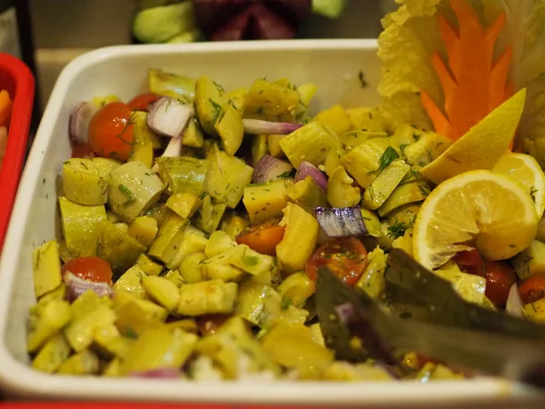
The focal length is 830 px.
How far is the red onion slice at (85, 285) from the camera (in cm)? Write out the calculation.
Endpoints: (66, 292), (111, 286)
Real size ~ 2.1 cm
Size in pixels = sqrt((111 - 66)**2 + (292 - 286)**2) = 45 px
Distance from the camera = focal length * real size / size in pixels = 830 * 2.1 / 45 = 38.7 cm
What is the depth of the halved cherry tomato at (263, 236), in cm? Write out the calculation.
Endpoints: (237, 236), (275, 253)
Real size ~ 2.1 cm
Size in pixels = sqrt((275 - 237)**2 + (253 - 236)**2) = 42 px
Distance from the camera = focal length * real size / size in pixels = 830 * 2.1 / 42 = 41.5 cm
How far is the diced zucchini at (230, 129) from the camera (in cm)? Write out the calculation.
Endpoints: (221, 108), (238, 149)
Real size ~ 2.4 cm
Size in pixels = sqrt((238 - 221)**2 + (149 - 108)**2) = 44 px
Distance from the camera = focal length * real size / size in pixels = 830 * 2.4 / 44 = 45.3 cm
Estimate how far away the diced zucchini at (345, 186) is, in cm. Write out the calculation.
Endpoints: (341, 165), (341, 207)
Real size ~ 2.2 cm
Size in pixels = 207 - 165 = 42 px
Distance from the camera = focal length * real size / size in pixels = 830 * 2.2 / 42 = 43.5 cm
